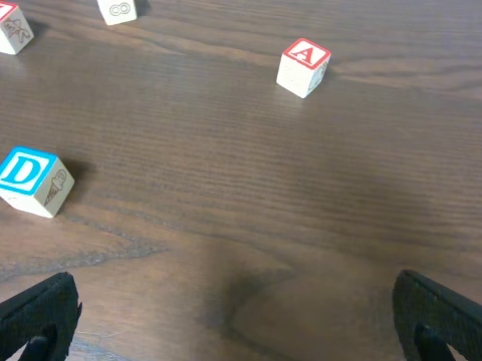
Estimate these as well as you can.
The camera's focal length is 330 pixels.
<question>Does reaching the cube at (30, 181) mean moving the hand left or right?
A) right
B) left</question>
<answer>B)</answer>
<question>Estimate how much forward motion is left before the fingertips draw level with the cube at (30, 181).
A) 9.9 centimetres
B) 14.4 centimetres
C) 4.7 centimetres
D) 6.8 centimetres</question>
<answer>A)</answer>
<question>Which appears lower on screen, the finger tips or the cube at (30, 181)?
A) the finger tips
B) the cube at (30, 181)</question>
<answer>A)</answer>
